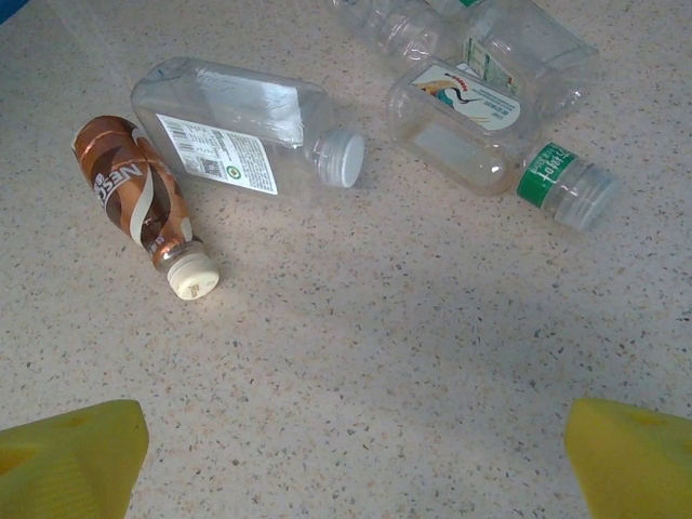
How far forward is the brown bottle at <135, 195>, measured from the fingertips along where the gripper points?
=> ~218 mm
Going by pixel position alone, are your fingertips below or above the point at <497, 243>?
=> below
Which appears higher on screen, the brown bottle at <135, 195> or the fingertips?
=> the brown bottle at <135, 195>
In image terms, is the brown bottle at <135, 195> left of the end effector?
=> yes
